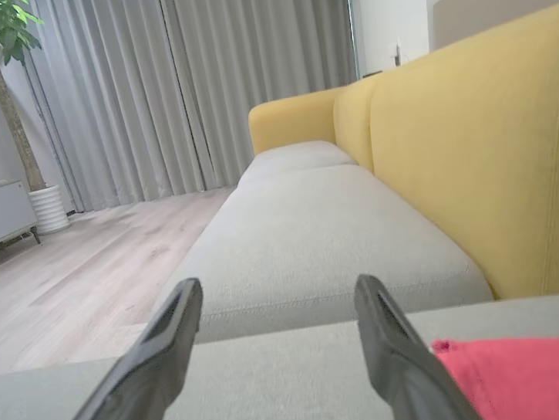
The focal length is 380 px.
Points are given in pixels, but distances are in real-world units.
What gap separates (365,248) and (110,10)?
3.654 metres

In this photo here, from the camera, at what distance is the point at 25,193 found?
2733 mm

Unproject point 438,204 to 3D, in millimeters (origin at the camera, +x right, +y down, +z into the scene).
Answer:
(339, -11, 821)

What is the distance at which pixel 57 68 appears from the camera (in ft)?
11.573

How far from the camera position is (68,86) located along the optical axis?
3562mm

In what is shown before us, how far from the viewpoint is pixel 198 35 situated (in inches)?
135.47

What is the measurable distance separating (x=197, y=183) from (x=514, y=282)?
3405mm

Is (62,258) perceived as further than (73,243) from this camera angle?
No

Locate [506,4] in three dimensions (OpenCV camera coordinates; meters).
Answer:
(0.603, -0.543, 1.067)

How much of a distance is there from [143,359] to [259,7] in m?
3.727

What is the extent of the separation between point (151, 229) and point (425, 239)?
7.301 ft

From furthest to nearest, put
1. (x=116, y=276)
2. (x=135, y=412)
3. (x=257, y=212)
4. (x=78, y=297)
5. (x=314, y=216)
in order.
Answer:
1. (x=116, y=276)
2. (x=78, y=297)
3. (x=257, y=212)
4. (x=314, y=216)
5. (x=135, y=412)

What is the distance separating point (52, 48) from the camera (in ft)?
11.457

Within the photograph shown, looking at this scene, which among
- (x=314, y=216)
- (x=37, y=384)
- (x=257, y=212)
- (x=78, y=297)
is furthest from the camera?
(x=78, y=297)

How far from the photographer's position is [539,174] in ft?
1.605

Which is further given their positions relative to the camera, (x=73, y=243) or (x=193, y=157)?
(x=193, y=157)

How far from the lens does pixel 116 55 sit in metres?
3.498

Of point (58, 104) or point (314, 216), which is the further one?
point (58, 104)

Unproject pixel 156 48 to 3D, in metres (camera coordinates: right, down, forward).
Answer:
(-1.076, -1.398, 3.473)

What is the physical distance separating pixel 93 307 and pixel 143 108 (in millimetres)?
2522

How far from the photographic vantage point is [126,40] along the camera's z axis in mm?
3466

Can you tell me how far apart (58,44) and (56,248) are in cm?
198.1

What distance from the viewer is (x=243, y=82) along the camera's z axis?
3.519m
